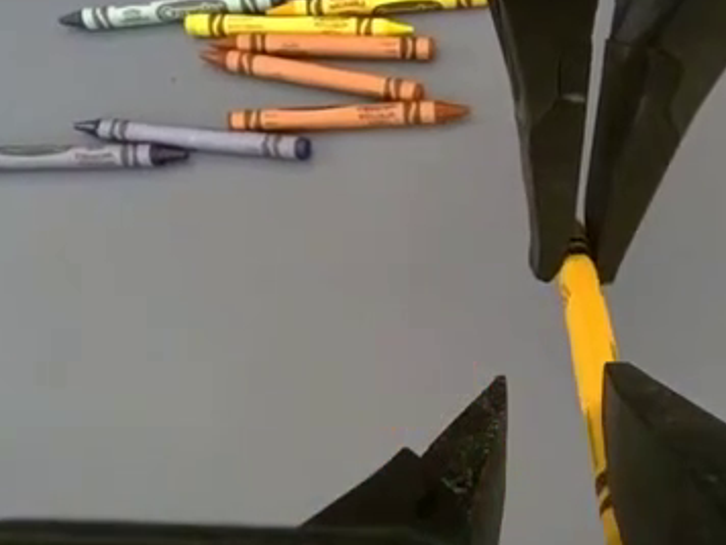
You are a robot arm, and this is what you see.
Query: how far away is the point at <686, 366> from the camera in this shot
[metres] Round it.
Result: The point at <686, 366> lies at roughly 0.20 m from the camera.
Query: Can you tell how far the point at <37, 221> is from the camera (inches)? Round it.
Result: The camera sees the point at <37, 221> at a depth of 11 in.
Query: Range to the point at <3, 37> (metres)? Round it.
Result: The z-distance from the camera to the point at <3, 37> is 0.30 m.
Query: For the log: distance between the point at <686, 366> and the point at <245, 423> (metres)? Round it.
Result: distance from the point at <686, 366> to the point at <245, 423> is roughly 0.15 m
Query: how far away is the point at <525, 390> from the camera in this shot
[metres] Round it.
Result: From the lens, the point at <525, 390> is about 0.21 m away.
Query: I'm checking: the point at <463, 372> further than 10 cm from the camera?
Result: Yep
